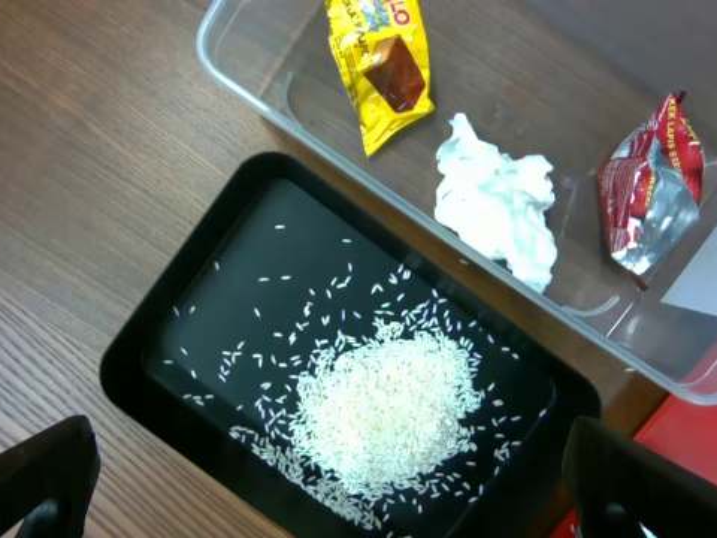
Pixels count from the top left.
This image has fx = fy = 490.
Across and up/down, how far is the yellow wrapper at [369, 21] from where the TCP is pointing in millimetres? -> right: 19 mm, up: 78 mm
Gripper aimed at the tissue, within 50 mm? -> no
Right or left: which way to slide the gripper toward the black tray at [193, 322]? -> left
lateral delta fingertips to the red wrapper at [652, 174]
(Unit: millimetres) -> right: 183 mm
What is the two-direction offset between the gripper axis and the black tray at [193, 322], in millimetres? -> left: 98 mm, down: 107 mm
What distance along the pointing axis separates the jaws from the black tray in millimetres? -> approx. 214 mm
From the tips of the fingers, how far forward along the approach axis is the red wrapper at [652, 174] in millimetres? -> approx. 204 mm
